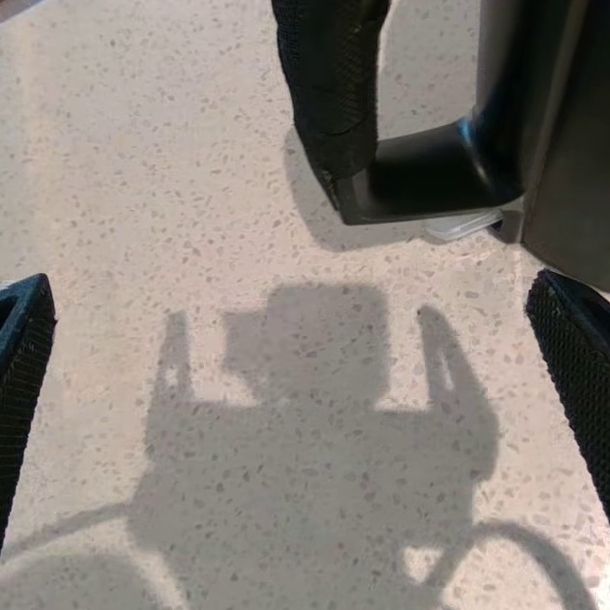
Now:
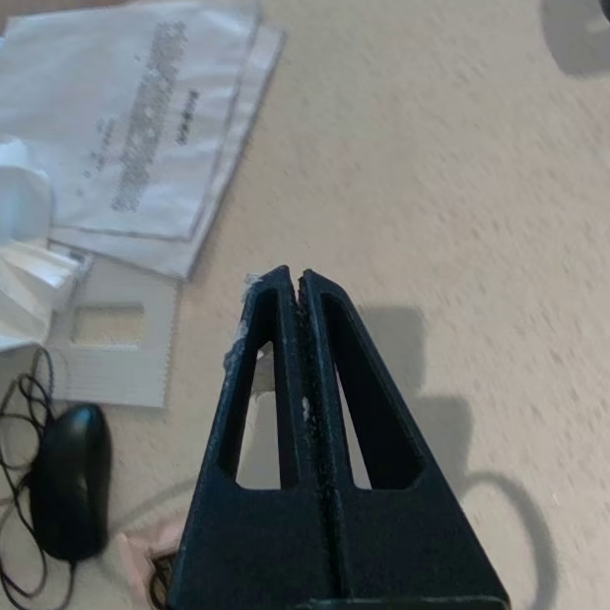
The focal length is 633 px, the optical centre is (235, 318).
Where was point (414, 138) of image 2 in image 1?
[136, 337]
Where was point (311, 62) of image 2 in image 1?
[7, 224]
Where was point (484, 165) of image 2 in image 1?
[226, 379]
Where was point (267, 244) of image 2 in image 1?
out of view
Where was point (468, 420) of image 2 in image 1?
out of view
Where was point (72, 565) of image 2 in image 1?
out of view
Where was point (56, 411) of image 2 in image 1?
out of view
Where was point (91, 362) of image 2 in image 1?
out of view
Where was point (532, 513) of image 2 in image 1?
out of view
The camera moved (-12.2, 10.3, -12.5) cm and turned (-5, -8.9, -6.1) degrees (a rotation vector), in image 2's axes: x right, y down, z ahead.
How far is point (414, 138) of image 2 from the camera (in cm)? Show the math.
Match in image 1: (136, 337)
Lens distortion: small
Corrected for the turn = (136, 337) rotated by (5, 8.9, 6.1) degrees = (236, 276)
Parallax in x = 236 - 414 = -178 px
Pixels from centre = 236 - 235 = 1 px
Depth = (focal length * move right - pixels from centre * move ahead) / parallax = (633 * (-12.2) - 1 * (-12.5)) / (-178) = (-7722.6 - (-12.5)) / (-178) = -7710.1 / (-178) = 43.3 cm
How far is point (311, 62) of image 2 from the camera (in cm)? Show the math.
Match in image 1: (7, 224)
Lens distortion: small
Corrected for the turn = (7, 224) rotated by (5, 8.9, 6.1) degrees = (124, 154)
Parallax in x = 124 - 311 = -187 px
Pixels from centre = 124 - 235 = -111 px
Depth = (focal length * move right - pixels from centre * move ahead) / parallax = (633 * (-12.2) - (-111) * (-12.5)) / (-187) = (-7722.6 - 1387.5) / (-187) = -9110.1 / (-187) = 48.7 cm
